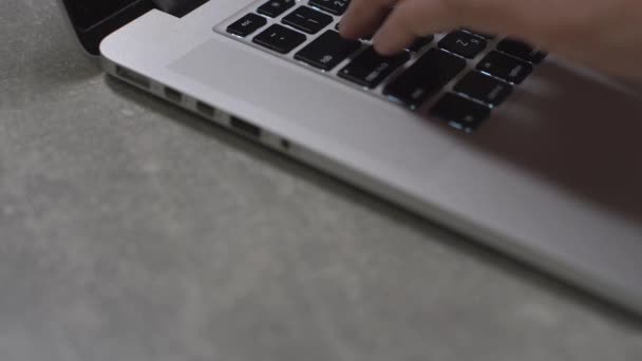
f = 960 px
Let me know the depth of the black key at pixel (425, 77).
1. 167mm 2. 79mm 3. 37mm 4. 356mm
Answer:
4
